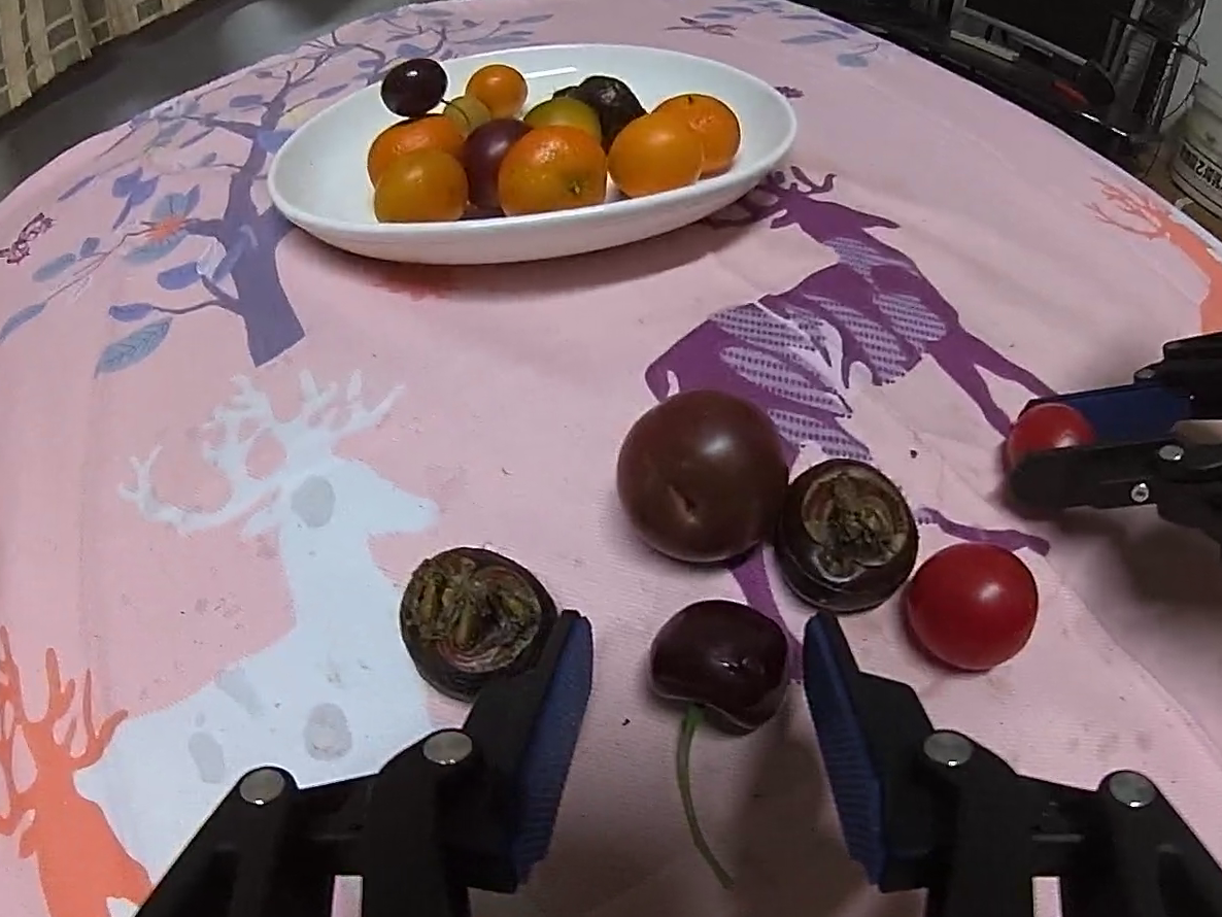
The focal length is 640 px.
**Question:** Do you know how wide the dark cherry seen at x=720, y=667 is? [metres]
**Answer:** 0.029 m

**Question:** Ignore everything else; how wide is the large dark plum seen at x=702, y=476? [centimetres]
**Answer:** That'd be about 3.8 cm.

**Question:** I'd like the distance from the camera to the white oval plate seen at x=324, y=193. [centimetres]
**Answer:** I'd estimate 24.0 cm.

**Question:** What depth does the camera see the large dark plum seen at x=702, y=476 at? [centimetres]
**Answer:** That's 13.7 cm.

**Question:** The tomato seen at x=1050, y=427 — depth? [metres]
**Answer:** Approximately 0.169 m.

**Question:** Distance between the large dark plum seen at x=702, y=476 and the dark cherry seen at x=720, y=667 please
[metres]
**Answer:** Straight line: 0.041 m.

